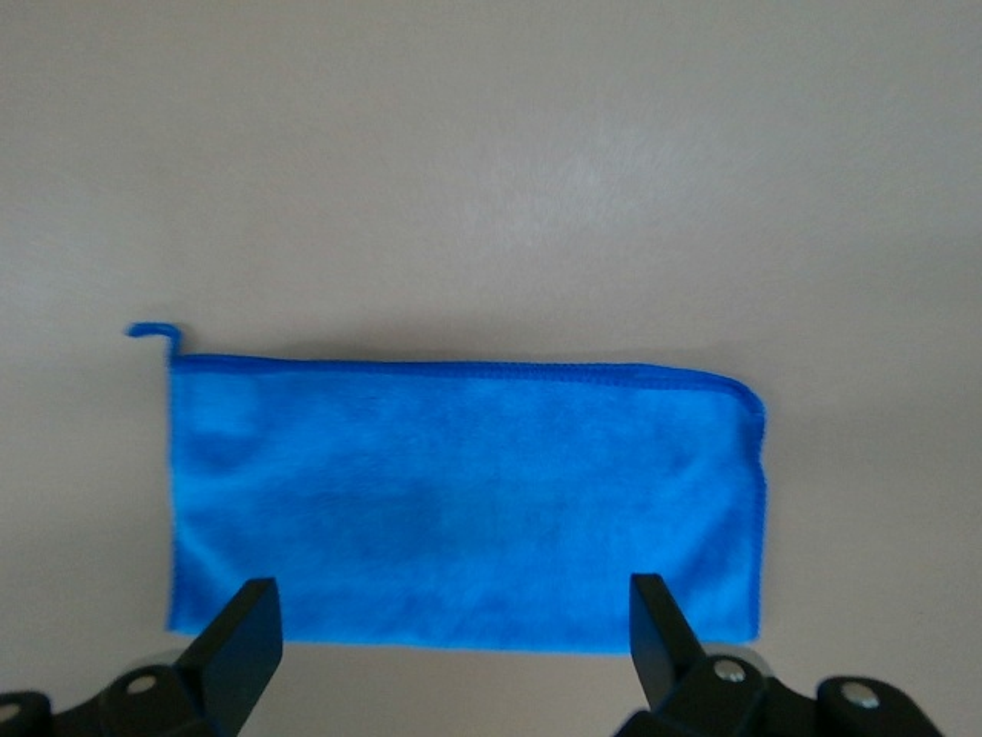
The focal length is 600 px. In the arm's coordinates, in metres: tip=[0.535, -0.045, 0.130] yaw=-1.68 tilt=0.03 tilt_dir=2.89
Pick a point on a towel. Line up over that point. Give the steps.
Towel: pixel (461, 501)
Where the gripper would land: (471, 456)
Error right in the picture: about -0.006 m
Error up in the picture: about -0.023 m
Picture right, in the arm's axes = (cos(yaw), sin(yaw)) = (cos(-1.68), sin(-1.68)) = (-0.109, -0.994)
Picture up, in the arm's axes = (-sin(yaw), cos(yaw)) = (0.994, -0.109)
Move = error right * picture right + error up * picture up = -0.006 * (-0.109, -0.994) + (-0.023) * (0.994, -0.109) = (-0.022, 0.008) m
New position = tip + move = (0.535, -0.045) + (-0.022, 0.008) = (0.513, -0.037) m
Length of the move = sqrt((-0.022)^2 + 0.008^2) = 0.023 m
Lined up already (within 0.02 m)? 0.023 >= 0.02, so no
